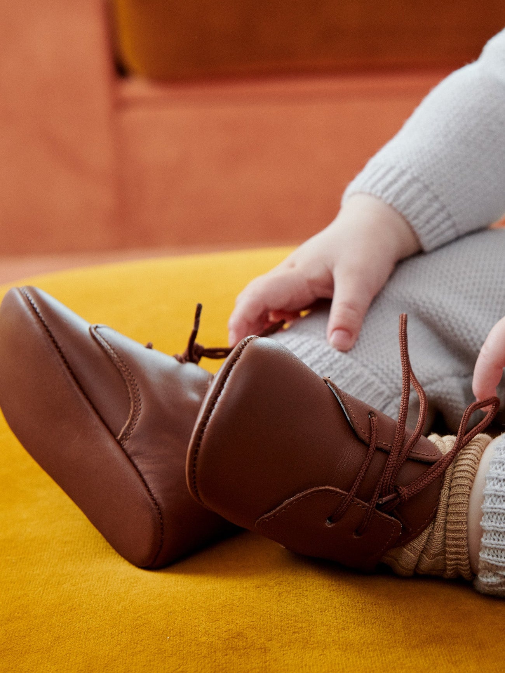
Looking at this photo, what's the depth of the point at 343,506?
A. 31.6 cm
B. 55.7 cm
A

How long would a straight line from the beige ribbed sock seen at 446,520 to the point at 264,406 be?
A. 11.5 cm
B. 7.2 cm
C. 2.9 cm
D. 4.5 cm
B

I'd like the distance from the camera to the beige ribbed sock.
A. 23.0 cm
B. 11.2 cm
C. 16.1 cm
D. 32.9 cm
D

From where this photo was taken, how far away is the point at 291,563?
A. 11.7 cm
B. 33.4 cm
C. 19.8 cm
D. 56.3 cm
B

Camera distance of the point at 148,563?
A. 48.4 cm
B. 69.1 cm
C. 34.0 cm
C

